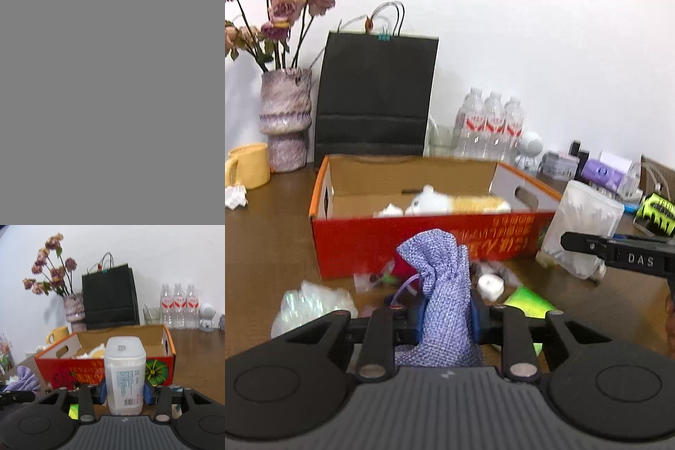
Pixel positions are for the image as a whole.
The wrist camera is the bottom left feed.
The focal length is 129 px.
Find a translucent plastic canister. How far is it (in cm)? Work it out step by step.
Location: (125, 372)
Edge pixels: (105, 375), (144, 375)
Size in the image = 144 - 105 = 39 px
Real size: about 3.4 cm
Depth = focal length * real size / size in the image = 129 * 3.4 / 39 = 11.2 cm
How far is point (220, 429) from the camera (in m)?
0.038
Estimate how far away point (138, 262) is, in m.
0.550
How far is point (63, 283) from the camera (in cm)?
52.6
